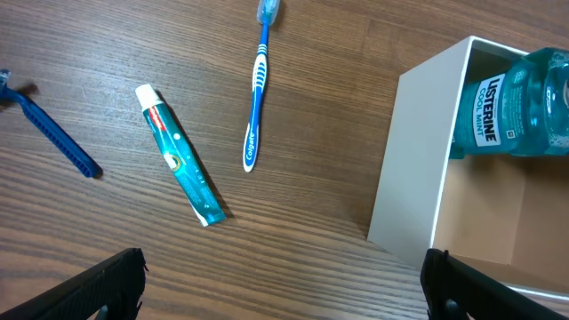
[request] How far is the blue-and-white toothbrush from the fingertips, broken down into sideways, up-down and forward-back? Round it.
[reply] 2 centimetres to the left, 7 centimetres up, 25 centimetres forward.
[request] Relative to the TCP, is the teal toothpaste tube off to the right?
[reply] No.
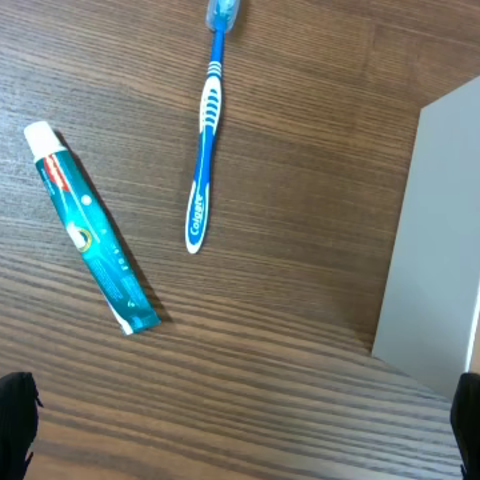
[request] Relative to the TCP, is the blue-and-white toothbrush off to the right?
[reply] No.
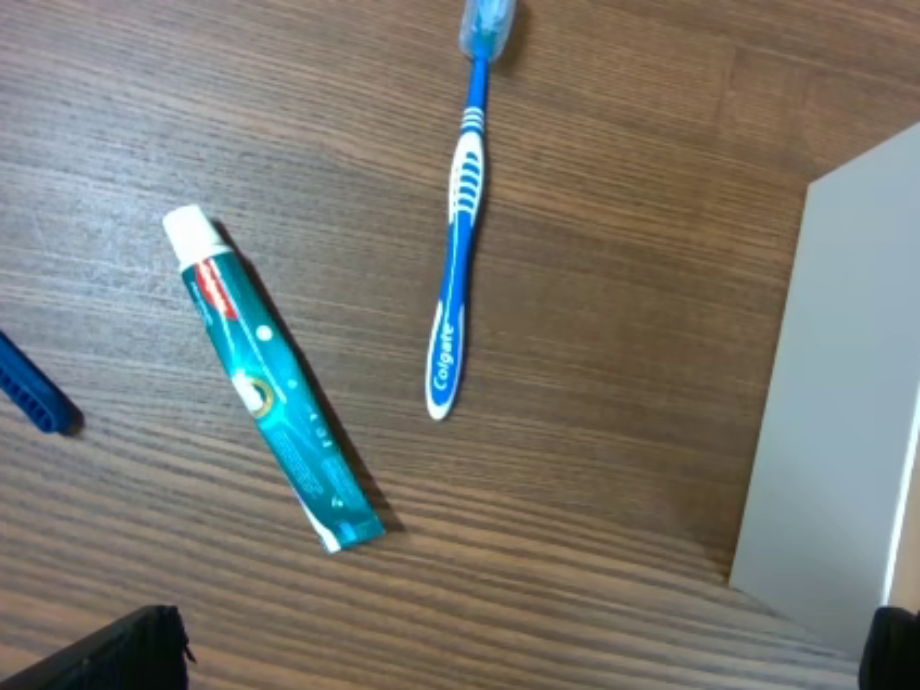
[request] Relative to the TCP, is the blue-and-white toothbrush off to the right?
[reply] No.
